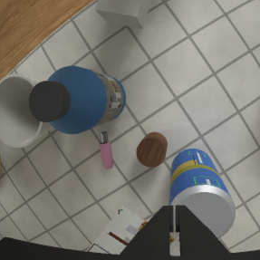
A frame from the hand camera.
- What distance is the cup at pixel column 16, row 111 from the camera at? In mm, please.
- 295 mm
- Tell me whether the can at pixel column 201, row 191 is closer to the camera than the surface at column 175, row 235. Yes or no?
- yes
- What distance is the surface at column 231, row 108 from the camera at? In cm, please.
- 27.7 cm
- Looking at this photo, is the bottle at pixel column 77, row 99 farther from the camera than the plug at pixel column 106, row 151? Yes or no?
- no
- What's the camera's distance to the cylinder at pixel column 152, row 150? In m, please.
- 0.256 m
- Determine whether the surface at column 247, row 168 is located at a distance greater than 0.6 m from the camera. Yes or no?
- no
